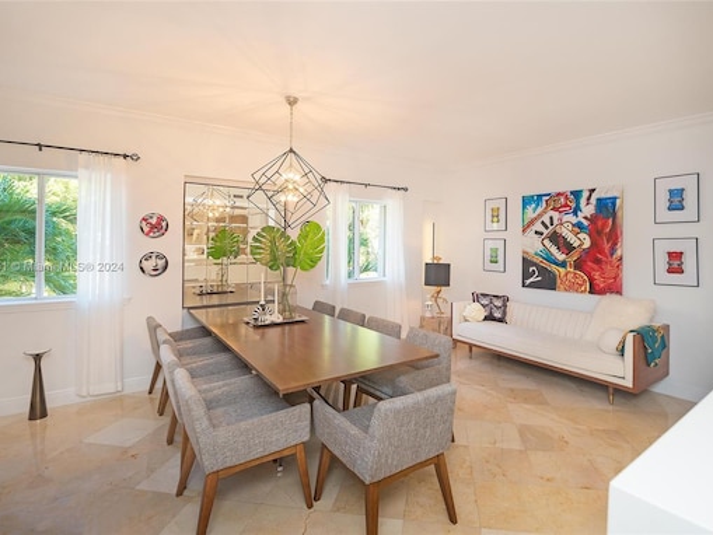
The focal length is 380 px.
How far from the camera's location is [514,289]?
4816 millimetres

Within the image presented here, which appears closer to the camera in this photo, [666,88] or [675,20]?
[675,20]

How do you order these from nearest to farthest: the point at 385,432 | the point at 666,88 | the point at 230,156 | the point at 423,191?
1. the point at 385,432
2. the point at 666,88
3. the point at 230,156
4. the point at 423,191

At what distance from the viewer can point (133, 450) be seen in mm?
2739

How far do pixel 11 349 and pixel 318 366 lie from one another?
2.98 m

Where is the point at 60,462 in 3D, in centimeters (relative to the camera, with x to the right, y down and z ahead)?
(-187, 125, 262)

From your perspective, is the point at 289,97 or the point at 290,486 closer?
the point at 290,486

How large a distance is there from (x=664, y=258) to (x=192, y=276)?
15.6 ft

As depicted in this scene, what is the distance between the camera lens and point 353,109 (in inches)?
133

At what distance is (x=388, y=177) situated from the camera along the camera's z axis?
5264 millimetres

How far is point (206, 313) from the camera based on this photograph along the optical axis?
373 centimetres

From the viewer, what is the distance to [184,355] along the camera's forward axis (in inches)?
126

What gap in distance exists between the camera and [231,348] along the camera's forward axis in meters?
2.48

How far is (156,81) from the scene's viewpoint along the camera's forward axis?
3.02m

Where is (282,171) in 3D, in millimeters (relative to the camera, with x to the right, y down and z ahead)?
(-844, -1125, 4559)

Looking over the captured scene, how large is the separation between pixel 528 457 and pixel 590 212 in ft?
9.28

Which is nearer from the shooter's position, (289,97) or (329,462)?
(329,462)

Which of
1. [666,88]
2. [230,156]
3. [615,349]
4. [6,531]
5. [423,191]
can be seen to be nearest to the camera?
[6,531]

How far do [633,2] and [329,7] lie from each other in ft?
5.02

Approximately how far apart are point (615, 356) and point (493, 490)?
1.93 m

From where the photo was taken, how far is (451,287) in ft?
19.0

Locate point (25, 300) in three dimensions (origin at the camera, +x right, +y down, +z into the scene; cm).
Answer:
(-280, 28, 354)

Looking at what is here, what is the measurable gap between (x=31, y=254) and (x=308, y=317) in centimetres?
242
